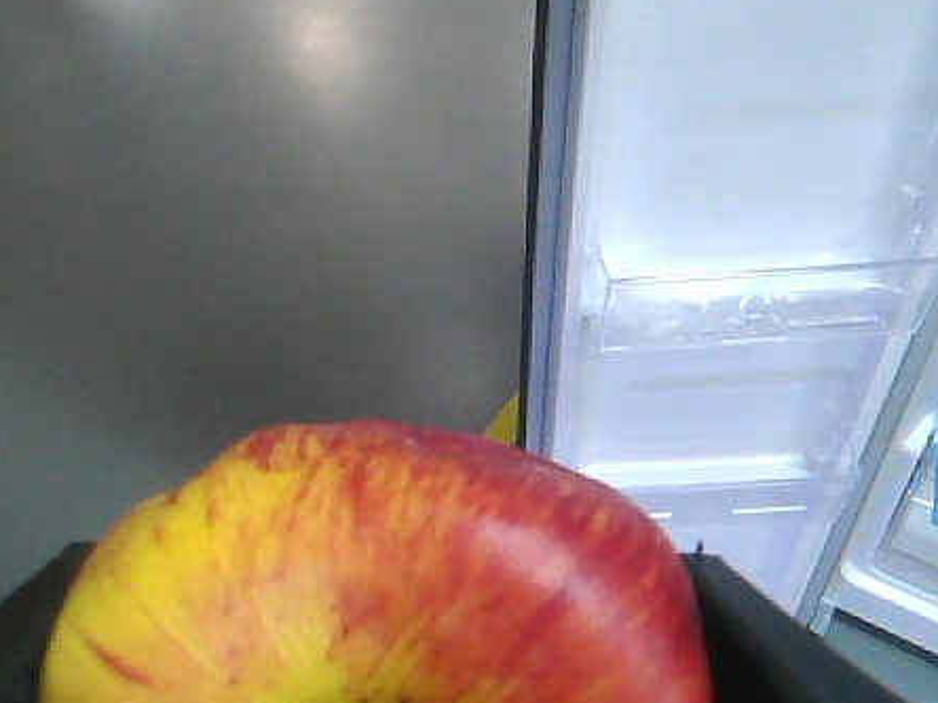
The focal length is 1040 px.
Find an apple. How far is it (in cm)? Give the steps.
Location: (385, 661)
Edge pixels: (45, 662), (704, 662)
Size in pixels = 704 - 45 = 659 px
Physical size ≈ 5.9 cm
Distance = focal length × physical size / size in pixels = 1040 × 5.9 / 659 = 9.3 cm
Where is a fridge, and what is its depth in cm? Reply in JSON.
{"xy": [803, 307], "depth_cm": 87.8}
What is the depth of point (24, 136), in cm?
245.8
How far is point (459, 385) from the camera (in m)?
1.797
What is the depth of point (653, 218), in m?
0.878
